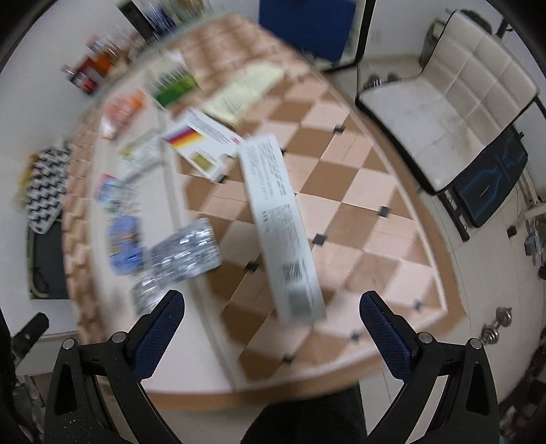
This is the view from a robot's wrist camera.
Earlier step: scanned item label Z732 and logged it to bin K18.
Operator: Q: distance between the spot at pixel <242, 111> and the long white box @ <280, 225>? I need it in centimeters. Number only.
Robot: 17.7
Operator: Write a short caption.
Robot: A gripper above a checkered wooden table with assorted packages.
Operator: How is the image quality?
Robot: The image is soft and slightly blurry, with bright reflections on the tabletop.
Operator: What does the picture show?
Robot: A gripper's dark fingers reach toward a table with a checkered wood pattern, on which lie a long pale box and several packets, with chairs around it.
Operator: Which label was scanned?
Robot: Label Z732
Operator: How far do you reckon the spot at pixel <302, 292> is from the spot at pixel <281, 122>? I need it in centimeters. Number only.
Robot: 21.5
